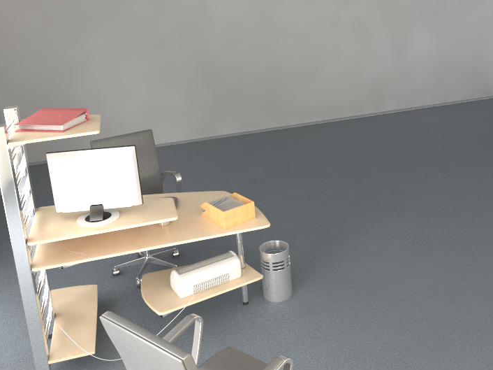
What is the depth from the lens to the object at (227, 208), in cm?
398.3
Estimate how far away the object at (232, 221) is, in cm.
399.6
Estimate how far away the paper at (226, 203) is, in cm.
398.8
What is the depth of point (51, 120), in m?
3.560
